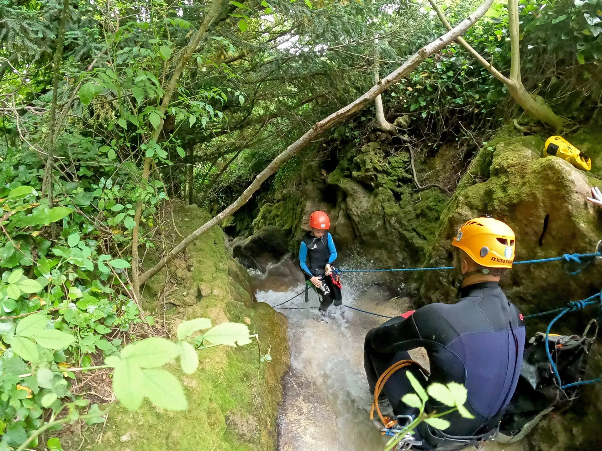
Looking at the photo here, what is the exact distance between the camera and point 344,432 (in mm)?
3021

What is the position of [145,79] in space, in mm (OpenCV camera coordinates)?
(-1051, -991, 2084)

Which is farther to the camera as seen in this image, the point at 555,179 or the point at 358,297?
the point at 358,297

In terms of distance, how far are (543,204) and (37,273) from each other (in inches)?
171

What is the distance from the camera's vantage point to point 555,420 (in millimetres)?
2707

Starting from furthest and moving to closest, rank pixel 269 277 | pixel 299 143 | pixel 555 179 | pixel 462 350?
1. pixel 269 277
2. pixel 555 179
3. pixel 299 143
4. pixel 462 350

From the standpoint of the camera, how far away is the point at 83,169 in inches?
111

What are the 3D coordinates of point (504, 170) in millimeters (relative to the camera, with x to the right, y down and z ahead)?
(2237, -605, 3383)

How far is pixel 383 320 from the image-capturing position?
186 inches

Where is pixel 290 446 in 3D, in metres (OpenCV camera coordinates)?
(-0.10, 2.03, 2.82)

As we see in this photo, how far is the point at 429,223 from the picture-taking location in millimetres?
5078

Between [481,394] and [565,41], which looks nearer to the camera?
[481,394]

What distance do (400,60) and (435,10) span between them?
1.34 m

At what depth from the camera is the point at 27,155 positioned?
274cm

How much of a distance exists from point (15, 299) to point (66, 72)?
2018 mm

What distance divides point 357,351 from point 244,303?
1.64m

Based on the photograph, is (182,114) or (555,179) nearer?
(182,114)

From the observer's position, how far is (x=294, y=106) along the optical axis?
17.2 ft

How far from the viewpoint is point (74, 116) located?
262cm

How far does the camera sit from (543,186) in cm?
291

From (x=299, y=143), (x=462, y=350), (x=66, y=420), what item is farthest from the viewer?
(x=299, y=143)

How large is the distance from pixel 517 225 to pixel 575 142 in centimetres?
109

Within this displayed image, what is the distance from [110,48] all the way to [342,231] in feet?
16.1
